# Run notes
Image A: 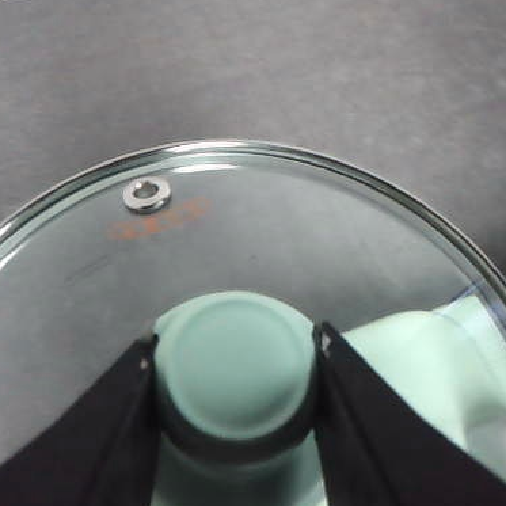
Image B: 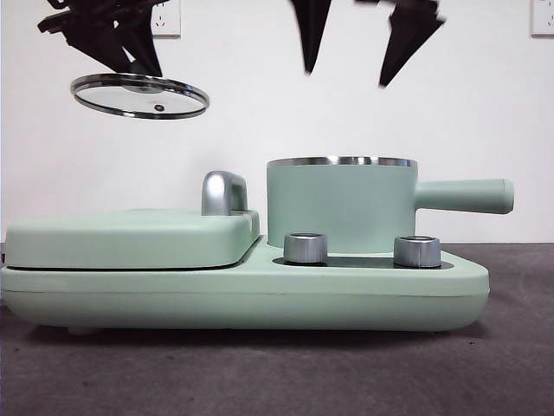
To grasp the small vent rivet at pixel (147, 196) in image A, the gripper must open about 0.5 inches.
